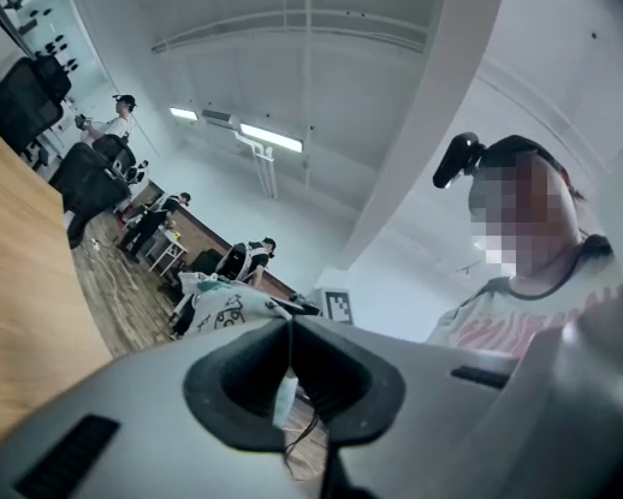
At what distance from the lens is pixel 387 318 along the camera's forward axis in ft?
8.96

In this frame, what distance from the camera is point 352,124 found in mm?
2138

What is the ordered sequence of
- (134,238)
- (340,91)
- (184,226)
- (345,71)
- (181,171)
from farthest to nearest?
(181,171), (184,226), (134,238), (340,91), (345,71)

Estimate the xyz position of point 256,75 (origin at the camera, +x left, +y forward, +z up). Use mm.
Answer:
(772, 1978, 2695)

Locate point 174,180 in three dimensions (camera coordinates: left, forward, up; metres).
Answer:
(3.526, 3.706, 1.734)

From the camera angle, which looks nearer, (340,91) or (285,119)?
(340,91)

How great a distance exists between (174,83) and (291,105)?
3551mm

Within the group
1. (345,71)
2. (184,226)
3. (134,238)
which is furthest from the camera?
(184,226)

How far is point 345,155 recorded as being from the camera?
2.58m

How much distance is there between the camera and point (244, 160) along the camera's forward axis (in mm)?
3544

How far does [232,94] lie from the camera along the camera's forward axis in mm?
2449

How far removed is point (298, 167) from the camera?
300.7 centimetres

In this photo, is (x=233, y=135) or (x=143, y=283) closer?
(x=143, y=283)

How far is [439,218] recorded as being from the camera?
2472 mm

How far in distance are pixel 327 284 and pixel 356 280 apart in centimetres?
46.4

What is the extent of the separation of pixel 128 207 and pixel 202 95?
3.58 m

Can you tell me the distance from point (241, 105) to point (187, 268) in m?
3.22

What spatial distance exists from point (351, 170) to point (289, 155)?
3.652 ft

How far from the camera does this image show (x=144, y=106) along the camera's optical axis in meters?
2.52

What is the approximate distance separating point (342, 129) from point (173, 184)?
4.23 meters

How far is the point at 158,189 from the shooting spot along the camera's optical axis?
3.65 metres

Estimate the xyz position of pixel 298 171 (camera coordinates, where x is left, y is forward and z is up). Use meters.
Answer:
(0.208, 3.080, 1.411)
